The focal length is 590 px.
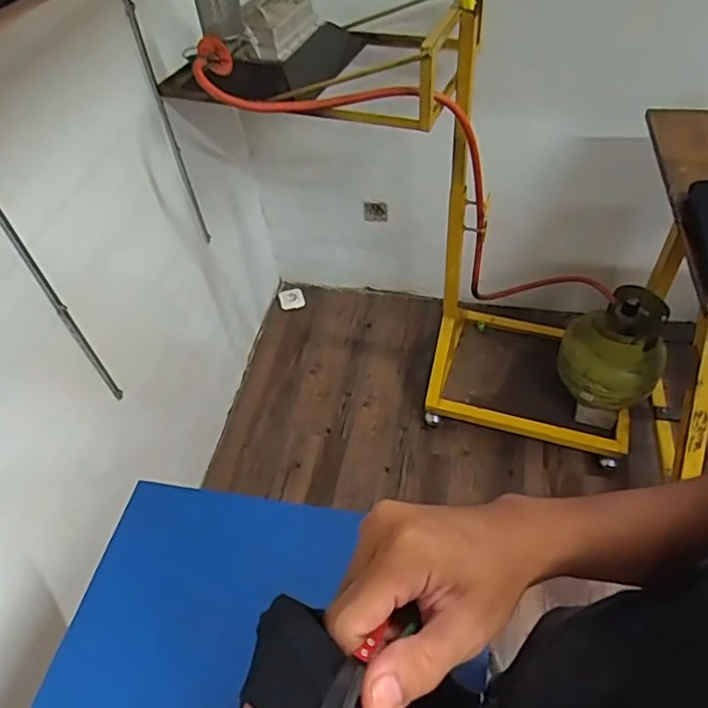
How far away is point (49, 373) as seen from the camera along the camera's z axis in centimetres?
107.2

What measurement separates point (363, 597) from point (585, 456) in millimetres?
1524

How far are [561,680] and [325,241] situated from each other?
176.8 cm

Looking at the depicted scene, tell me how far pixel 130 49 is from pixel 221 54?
19.9cm

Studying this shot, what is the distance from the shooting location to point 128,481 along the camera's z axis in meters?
1.298

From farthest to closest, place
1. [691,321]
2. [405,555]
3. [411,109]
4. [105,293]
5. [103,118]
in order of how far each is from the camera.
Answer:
[691,321]
[105,293]
[103,118]
[411,109]
[405,555]

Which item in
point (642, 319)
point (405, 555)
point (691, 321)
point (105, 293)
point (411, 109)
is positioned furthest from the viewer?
point (691, 321)

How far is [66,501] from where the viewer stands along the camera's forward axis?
3.767ft

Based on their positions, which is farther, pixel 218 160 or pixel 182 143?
pixel 218 160

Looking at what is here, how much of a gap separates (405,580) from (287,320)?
187.3 centimetres

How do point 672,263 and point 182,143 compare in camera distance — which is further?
point 672,263

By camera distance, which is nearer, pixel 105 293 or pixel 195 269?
pixel 105 293

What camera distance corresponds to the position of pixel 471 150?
48.08 inches

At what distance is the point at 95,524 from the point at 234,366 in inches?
28.27

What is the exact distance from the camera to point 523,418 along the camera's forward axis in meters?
1.680

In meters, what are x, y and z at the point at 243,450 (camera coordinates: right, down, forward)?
(-0.320, 0.280, 1.739)

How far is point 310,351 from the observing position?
2.007 m

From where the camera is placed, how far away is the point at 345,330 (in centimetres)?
209.0

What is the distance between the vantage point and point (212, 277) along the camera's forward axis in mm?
1642

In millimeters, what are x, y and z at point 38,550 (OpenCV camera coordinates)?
(-566, 352, 1088)

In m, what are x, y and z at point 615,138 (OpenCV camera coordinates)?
(0.681, -0.562, 1.512)

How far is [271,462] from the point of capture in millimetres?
1737

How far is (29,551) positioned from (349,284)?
4.451 feet
